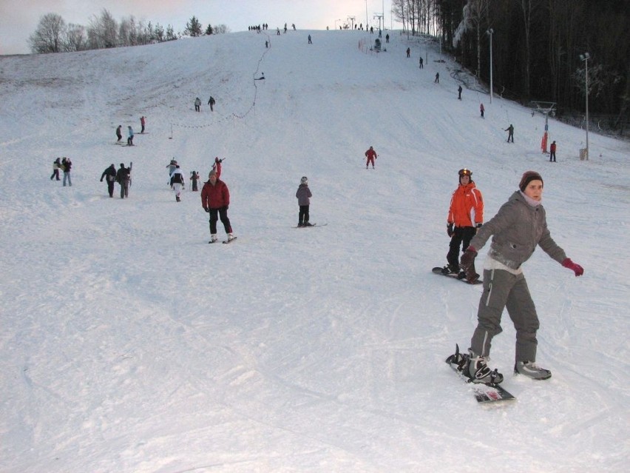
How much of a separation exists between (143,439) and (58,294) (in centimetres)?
474

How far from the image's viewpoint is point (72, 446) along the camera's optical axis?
3.67 m

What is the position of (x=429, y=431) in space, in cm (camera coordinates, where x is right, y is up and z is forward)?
(79, -134, 370)

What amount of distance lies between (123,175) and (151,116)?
20364mm

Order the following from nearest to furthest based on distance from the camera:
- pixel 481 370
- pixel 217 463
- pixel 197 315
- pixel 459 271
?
pixel 217 463
pixel 481 370
pixel 197 315
pixel 459 271

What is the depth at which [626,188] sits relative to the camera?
19094mm

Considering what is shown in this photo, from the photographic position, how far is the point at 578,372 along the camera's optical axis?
455 centimetres

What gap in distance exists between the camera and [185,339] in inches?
226

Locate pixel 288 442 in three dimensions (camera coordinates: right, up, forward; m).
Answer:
(-0.18, -1.38, 3.60)

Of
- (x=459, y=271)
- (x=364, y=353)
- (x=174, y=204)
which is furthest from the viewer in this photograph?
(x=174, y=204)

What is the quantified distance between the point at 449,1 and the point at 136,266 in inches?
2428

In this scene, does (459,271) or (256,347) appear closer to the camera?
(256,347)

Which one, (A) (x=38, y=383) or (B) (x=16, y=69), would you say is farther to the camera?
(B) (x=16, y=69)

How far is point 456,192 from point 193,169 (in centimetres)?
1917

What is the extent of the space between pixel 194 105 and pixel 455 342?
37822mm

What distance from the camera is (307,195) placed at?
42.5 ft

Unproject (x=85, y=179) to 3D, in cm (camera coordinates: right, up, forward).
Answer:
(-942, 234, 2206)

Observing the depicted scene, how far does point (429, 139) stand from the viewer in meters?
30.8

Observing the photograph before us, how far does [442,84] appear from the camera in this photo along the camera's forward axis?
45.9m

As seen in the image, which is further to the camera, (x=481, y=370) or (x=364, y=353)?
(x=364, y=353)

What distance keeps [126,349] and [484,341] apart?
350 centimetres

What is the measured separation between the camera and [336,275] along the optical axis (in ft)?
27.2

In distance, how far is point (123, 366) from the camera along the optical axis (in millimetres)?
5055
